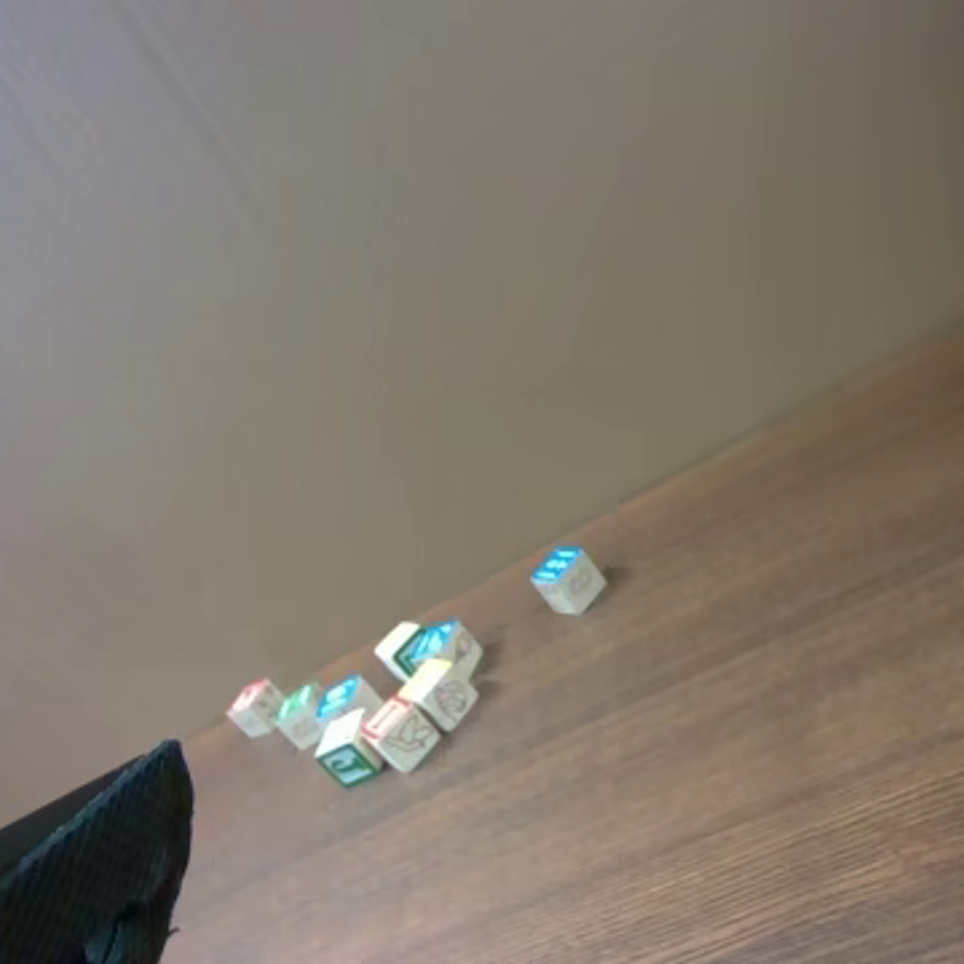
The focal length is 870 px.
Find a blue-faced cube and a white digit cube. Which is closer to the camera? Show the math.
Blue-faced cube: pixel (569, 579), depth ≈ 54.0 cm
White digit cube: pixel (253, 710), depth ≈ 66.6 cm
Depths: 54.0 < 66.6
Answer: blue-faced cube
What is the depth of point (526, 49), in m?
0.526
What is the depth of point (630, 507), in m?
0.629
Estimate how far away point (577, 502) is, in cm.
66.1
